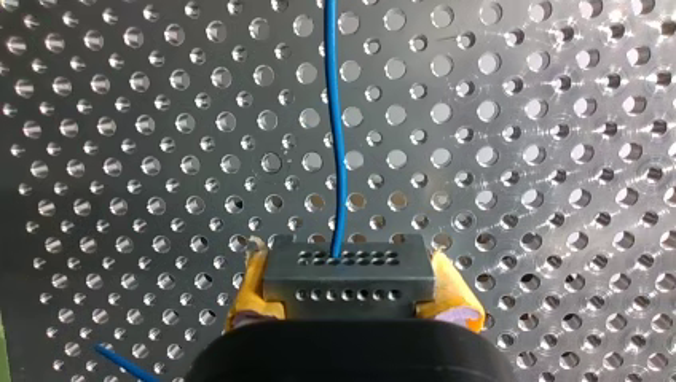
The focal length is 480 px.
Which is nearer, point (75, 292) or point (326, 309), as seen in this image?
point (326, 309)

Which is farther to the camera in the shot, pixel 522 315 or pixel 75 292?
pixel 75 292

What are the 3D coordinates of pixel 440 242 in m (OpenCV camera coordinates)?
(0.048, 0.018, 0.229)

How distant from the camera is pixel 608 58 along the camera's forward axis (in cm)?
20.2

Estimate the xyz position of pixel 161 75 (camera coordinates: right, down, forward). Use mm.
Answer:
(-84, -61, 226)

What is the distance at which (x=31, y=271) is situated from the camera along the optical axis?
25.8 centimetres

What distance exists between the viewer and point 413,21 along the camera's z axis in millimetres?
208

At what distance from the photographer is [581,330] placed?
9.06 inches

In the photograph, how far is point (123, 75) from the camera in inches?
8.98

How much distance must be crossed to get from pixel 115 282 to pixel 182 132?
3.53 inches

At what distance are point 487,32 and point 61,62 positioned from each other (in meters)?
0.197

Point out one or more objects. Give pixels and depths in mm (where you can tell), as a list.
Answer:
- thin blue cable (337, 144)
- dark grey rectangular connector (348, 265): 125 mm

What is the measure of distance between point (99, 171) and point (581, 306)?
0.243m

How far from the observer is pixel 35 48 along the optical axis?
230mm

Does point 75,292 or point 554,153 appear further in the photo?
point 75,292

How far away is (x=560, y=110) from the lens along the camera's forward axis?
209mm

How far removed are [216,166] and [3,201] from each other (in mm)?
118

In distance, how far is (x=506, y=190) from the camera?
219mm
